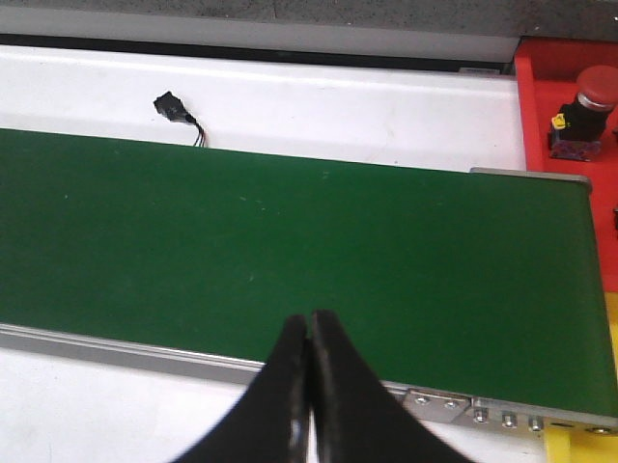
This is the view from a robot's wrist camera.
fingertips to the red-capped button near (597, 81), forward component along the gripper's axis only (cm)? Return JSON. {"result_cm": 26.3}
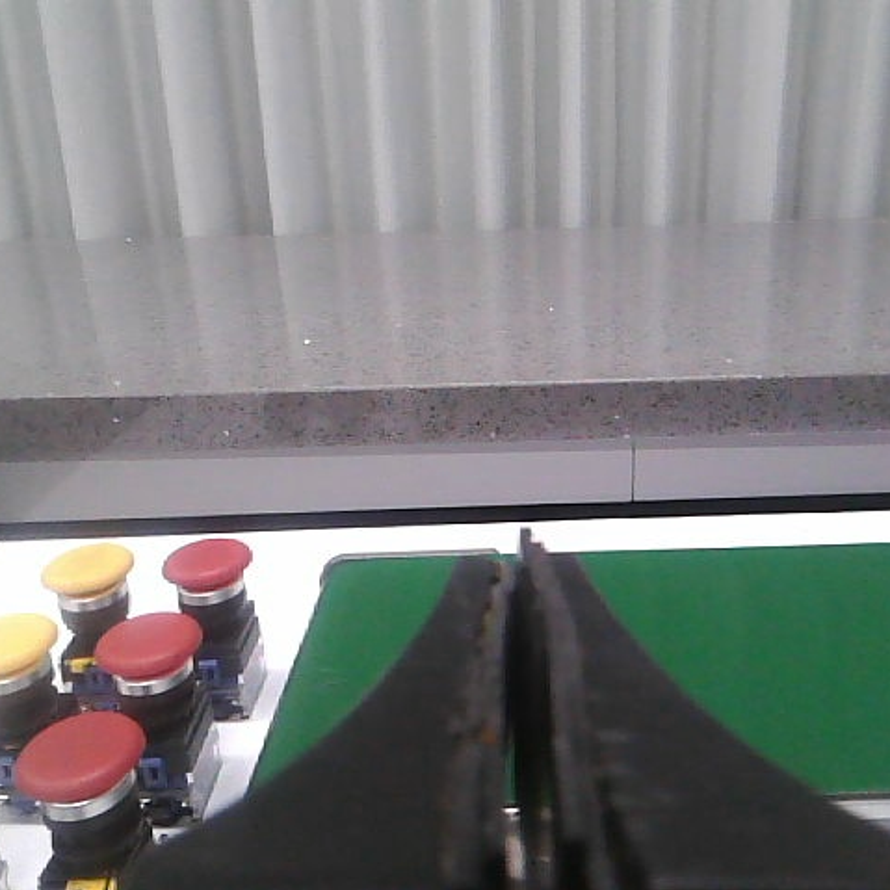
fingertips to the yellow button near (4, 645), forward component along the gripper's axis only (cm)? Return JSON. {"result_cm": 20.5}
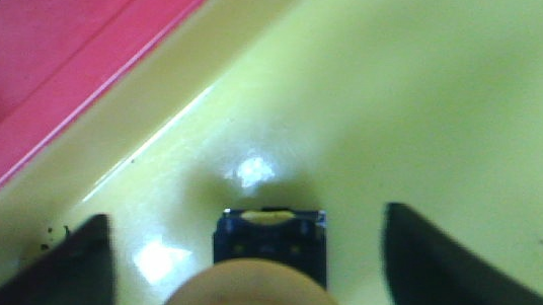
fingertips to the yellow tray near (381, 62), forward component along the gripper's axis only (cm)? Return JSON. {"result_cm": 4.9}
